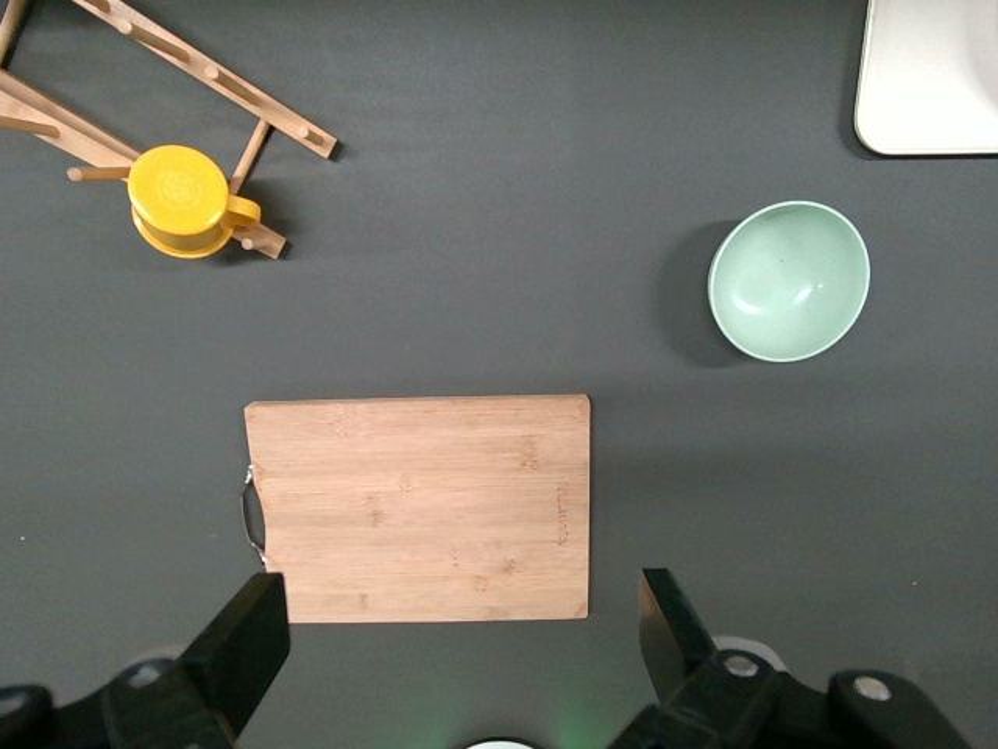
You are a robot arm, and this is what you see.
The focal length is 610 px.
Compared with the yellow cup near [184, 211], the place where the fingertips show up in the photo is lower.
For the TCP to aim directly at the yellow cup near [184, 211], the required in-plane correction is 0.225 metres left and 0.162 metres up.
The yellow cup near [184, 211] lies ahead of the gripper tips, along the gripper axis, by 0.293 metres.
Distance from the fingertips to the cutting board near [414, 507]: 0.442 metres.
